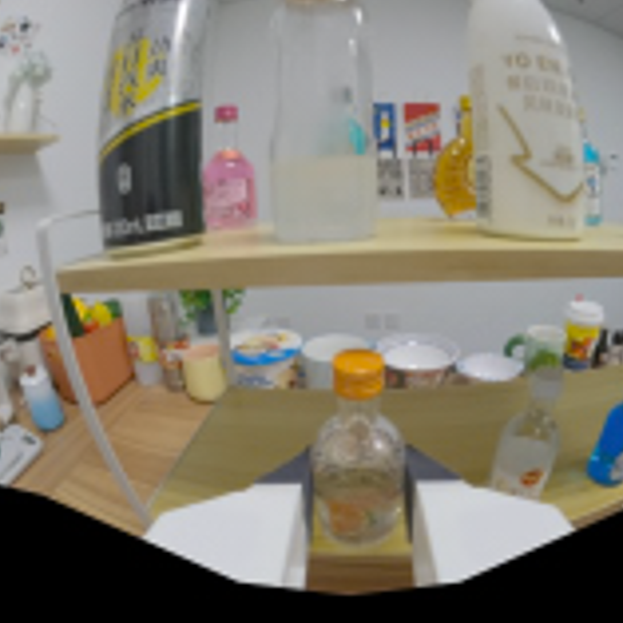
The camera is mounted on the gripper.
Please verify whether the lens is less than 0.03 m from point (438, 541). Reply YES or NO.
NO
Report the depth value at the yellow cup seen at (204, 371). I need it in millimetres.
601 mm from the camera.
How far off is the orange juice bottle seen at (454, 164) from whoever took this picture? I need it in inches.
The camera is 8.2 in from the orange juice bottle seen at (454, 164).
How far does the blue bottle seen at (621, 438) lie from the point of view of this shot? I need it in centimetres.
The blue bottle seen at (621, 438) sits about 14.0 cm away.
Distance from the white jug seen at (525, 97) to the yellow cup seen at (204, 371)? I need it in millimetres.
The distance is about 607 mm.
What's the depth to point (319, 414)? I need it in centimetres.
It's about 30.8 cm away.
